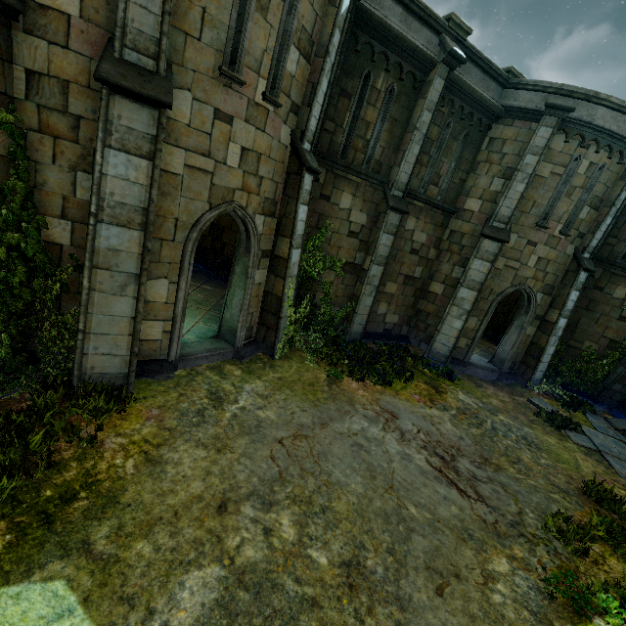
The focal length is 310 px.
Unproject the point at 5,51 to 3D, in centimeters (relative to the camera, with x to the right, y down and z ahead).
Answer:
(-459, -390, 467)

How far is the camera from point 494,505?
6281 millimetres

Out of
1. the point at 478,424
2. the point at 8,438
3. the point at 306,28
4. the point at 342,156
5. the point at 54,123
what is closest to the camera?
the point at 8,438

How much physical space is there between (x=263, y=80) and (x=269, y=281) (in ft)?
15.0

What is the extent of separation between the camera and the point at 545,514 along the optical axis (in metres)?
6.26

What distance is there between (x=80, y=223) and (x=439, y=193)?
11756 mm

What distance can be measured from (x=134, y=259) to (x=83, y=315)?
4.28 feet

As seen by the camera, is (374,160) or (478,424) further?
(374,160)

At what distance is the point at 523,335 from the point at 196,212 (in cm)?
1344

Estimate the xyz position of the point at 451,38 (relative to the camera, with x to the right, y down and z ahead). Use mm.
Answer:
(4222, -8368, 9547)

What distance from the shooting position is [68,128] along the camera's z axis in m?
5.17

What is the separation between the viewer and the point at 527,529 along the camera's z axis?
574 cm

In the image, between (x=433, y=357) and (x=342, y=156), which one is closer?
(x=342, y=156)

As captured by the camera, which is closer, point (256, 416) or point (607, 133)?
point (256, 416)

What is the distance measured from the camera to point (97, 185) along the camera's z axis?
5.03 meters

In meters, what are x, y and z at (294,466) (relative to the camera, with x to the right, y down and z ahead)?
(-0.33, 2.83, 5.79)

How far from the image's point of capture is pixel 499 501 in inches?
251

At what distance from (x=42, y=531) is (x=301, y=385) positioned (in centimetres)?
550

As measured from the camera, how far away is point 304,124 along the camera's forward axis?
24.9 ft

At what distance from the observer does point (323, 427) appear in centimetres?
700

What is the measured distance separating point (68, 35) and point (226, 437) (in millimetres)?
7051

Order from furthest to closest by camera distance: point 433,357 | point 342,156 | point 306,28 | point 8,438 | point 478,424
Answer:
1. point 433,357
2. point 342,156
3. point 478,424
4. point 306,28
5. point 8,438

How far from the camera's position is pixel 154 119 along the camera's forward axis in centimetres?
511
